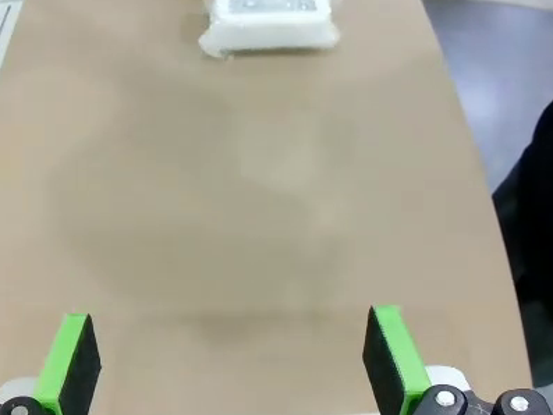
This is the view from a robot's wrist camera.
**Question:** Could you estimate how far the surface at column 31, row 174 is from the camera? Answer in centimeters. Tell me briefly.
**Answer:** It's about 51.6 cm away.

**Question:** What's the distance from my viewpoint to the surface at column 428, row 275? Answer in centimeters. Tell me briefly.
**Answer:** The depth is 50.5 cm.

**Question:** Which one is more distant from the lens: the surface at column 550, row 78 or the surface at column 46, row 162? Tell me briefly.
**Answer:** The surface at column 550, row 78, it's more distant.

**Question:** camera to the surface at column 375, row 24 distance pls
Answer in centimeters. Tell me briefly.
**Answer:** The depth is 67.0 cm.

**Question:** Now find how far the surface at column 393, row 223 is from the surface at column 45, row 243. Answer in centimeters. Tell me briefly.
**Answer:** About 36.3 cm apart.

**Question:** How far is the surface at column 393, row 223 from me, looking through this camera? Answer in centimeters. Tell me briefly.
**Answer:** The surface at column 393, row 223 sits about 52.9 cm away.

